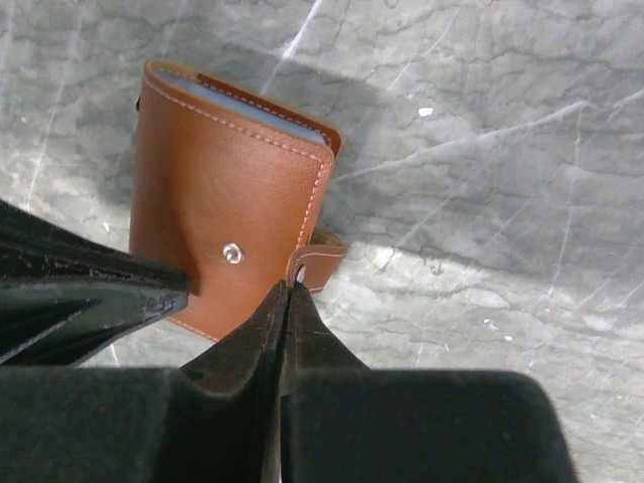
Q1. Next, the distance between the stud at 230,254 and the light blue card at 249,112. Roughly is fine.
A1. approx. 5 cm

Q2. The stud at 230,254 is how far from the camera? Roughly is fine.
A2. approx. 16 cm

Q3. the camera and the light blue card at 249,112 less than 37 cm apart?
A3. yes

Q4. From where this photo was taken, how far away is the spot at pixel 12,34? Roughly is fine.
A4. approx. 17 cm

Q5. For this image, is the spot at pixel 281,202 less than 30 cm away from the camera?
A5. yes

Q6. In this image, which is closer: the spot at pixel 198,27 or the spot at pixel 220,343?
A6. the spot at pixel 220,343

